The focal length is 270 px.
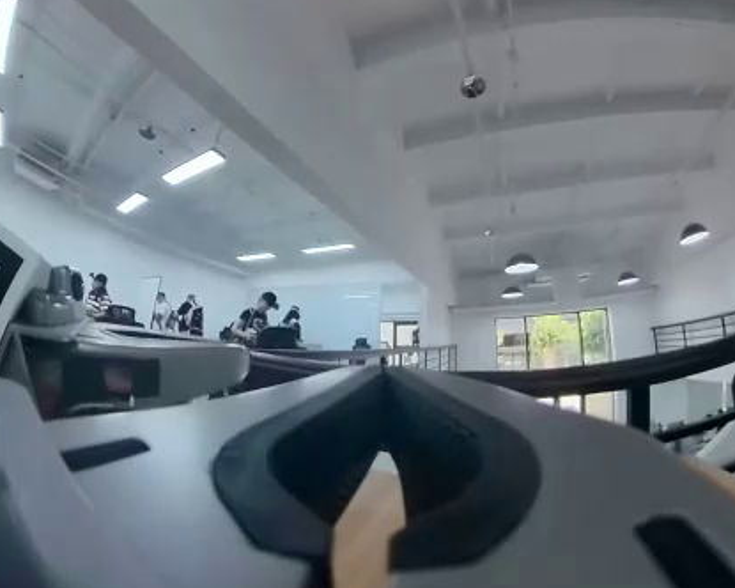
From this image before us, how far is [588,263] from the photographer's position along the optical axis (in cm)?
506.3

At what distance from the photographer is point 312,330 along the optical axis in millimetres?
5702

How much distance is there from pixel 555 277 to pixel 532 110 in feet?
13.964

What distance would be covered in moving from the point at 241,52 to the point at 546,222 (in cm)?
518.2

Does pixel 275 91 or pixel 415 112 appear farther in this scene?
pixel 415 112

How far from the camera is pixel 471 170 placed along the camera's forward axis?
353.4cm

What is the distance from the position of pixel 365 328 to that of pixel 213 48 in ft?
16.651

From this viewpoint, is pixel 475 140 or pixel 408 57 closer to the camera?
pixel 408 57

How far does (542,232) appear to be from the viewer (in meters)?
4.528

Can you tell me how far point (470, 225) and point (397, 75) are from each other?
3466mm

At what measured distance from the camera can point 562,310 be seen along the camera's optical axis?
519.9 cm

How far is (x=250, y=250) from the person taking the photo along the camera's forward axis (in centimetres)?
624.4

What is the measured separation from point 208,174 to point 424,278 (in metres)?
4.044

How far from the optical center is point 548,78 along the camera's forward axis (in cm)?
183.1

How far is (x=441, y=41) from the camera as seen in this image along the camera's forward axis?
1549 mm

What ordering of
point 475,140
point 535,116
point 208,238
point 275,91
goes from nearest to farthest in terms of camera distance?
point 275,91
point 535,116
point 475,140
point 208,238

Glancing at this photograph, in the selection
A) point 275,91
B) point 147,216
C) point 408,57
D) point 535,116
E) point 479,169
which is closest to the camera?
point 275,91

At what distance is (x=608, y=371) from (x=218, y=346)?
0.831 m

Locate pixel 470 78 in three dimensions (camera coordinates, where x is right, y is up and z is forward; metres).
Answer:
(0.703, 1.455, 1.373)

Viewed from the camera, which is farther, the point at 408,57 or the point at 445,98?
the point at 445,98

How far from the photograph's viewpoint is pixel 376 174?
2519 millimetres

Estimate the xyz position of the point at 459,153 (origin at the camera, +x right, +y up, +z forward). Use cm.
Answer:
(126.1, 189.6, 316.5)

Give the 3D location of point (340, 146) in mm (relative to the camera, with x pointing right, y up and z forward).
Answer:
(-226, 1157, 1890)
